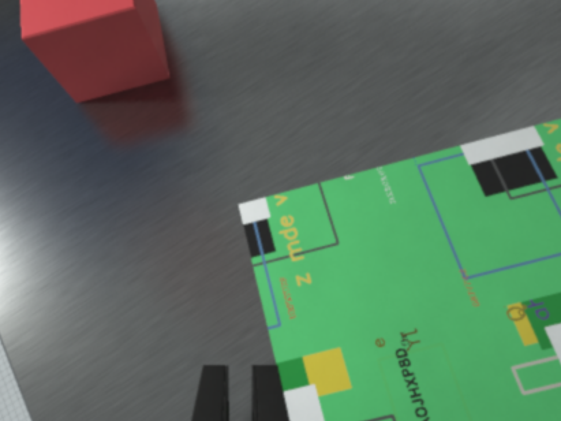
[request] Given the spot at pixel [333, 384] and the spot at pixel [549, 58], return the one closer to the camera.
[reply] The spot at pixel [333, 384]
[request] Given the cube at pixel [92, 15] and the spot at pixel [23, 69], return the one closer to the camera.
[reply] The cube at pixel [92, 15]
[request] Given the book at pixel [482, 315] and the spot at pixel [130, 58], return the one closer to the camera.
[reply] The book at pixel [482, 315]
